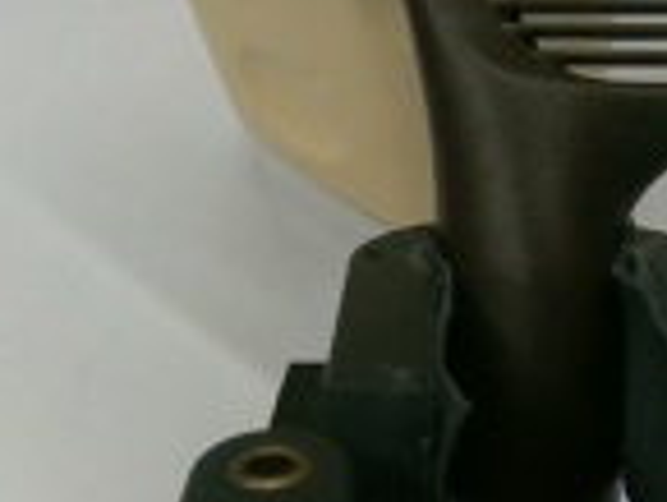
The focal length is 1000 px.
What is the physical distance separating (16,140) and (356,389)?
0.804 ft

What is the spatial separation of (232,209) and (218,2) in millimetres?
65

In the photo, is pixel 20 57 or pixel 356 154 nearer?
pixel 356 154

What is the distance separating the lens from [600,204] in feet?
0.268

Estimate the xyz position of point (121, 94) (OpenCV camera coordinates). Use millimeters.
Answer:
(-60, -45, 299)

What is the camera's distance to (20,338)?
0.851ft

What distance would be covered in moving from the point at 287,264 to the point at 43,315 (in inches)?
2.47

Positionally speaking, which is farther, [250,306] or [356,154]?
[250,306]

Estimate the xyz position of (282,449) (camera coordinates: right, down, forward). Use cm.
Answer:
(-0.3, 1.4, 7.2)

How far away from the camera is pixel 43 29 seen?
1.050 ft

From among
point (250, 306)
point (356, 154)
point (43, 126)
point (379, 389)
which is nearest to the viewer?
point (379, 389)

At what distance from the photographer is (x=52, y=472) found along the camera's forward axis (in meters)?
0.237

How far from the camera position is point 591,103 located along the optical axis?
7.8cm

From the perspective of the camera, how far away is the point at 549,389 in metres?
0.086

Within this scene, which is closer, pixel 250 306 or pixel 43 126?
pixel 250 306

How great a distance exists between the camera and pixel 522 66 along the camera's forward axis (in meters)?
0.081

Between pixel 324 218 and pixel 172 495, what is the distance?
0.079m

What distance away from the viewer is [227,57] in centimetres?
23.7

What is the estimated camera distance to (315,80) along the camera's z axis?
21.5 cm

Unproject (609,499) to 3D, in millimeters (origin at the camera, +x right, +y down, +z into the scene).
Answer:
(25, 22, 88)

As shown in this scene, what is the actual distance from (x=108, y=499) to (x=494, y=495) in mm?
161

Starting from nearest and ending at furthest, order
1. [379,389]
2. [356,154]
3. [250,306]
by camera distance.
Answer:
1. [379,389]
2. [356,154]
3. [250,306]

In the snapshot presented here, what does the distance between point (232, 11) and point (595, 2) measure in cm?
14.7
